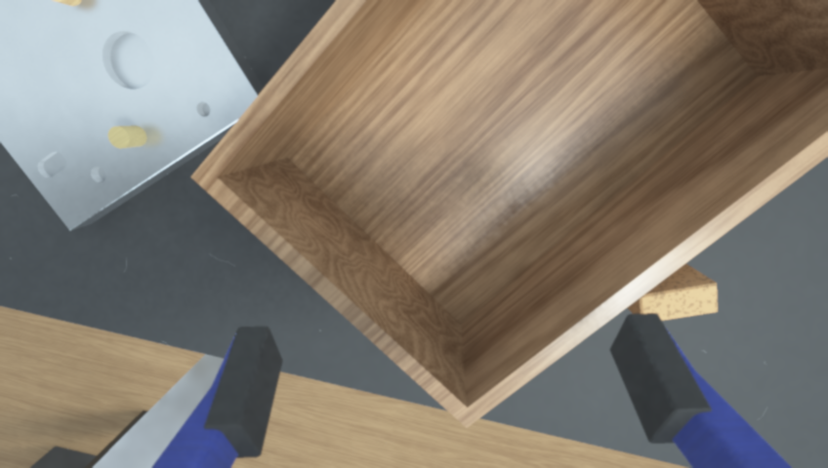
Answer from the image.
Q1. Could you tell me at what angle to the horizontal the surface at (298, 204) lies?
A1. About 90 deg.

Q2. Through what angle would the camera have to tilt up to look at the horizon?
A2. About 73 deg.

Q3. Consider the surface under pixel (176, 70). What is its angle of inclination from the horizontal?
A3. About 0 deg.

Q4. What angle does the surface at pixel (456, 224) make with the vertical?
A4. About 90 deg.

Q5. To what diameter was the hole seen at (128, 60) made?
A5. About 3 centimetres.

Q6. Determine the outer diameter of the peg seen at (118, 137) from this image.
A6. About 1 centimetre.

